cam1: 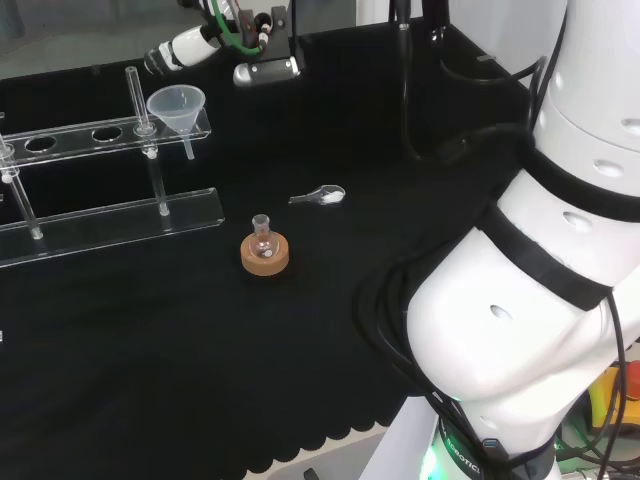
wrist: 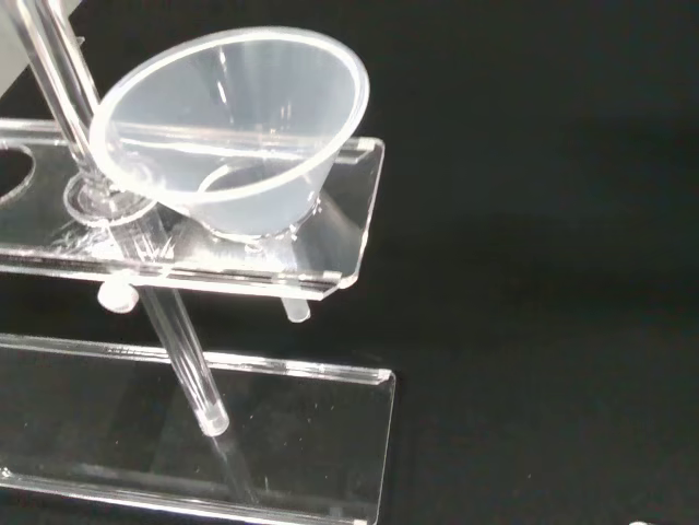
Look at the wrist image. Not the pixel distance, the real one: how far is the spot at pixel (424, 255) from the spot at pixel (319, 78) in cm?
25.7
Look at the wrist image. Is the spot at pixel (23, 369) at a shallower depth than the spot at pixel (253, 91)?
No
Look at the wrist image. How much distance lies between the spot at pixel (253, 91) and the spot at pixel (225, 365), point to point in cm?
21.4
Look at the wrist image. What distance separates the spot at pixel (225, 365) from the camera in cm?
41.6
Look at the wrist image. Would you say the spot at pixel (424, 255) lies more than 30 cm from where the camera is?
Yes
